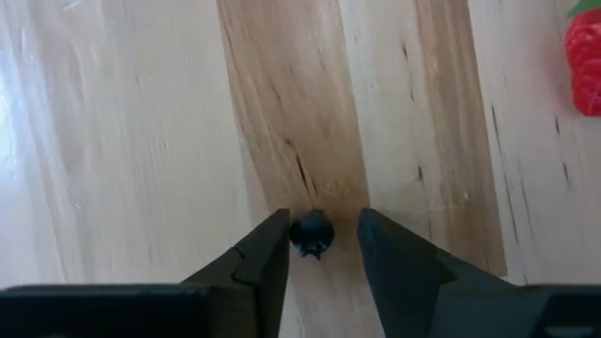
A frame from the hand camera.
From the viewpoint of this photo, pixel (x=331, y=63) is 0.104 m away.
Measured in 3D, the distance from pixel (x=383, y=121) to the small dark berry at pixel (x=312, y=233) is 0.045 m.
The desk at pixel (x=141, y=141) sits 0.111 m from the camera.
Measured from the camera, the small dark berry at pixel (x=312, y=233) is 0.103 m away.
